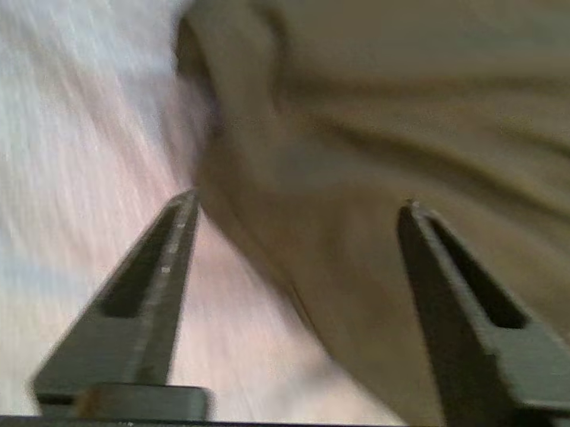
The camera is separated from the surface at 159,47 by 16.2 centimetres.
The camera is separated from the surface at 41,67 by 15.9 centimetres.
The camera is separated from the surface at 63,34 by 15.8 centimetres.
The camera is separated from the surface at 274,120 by 18.9 centimetres.
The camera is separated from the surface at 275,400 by 20.2 centimetres.
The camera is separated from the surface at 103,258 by 17.6 centimetres.
